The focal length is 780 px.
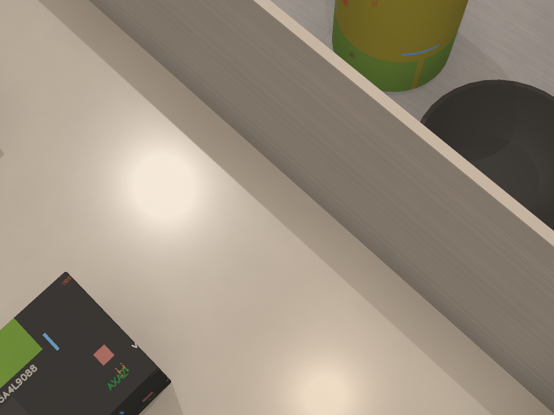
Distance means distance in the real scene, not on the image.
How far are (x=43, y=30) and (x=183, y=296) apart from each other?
217 millimetres

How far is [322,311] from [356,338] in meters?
0.03

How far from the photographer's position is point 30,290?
47.6 centimetres

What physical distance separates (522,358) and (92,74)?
32.7 centimetres

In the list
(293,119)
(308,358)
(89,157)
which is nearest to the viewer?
(293,119)

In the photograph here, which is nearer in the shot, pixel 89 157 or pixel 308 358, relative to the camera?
pixel 308 358

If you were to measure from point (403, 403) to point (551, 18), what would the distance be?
0.29 meters

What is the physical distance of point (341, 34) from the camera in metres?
0.50

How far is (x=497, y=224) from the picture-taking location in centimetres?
32.8

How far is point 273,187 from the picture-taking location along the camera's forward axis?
0.50 metres

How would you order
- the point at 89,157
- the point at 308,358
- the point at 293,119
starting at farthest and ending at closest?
the point at 89,157
the point at 308,358
the point at 293,119

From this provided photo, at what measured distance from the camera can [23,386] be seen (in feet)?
1.26

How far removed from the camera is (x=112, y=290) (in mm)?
475

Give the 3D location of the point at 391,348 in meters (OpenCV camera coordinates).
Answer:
(0.067, 0.082, 0.459)

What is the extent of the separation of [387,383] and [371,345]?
24 millimetres

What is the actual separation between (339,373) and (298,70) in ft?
0.61

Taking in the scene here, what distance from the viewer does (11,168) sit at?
0.51 m

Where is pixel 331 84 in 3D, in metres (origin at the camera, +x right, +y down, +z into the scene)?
(0.024, -0.055, 0.352)

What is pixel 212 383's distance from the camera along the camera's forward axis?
1.489 feet

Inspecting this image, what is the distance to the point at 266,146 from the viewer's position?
19.17 inches

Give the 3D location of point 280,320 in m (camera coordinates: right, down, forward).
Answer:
(0.002, 0.068, 0.466)
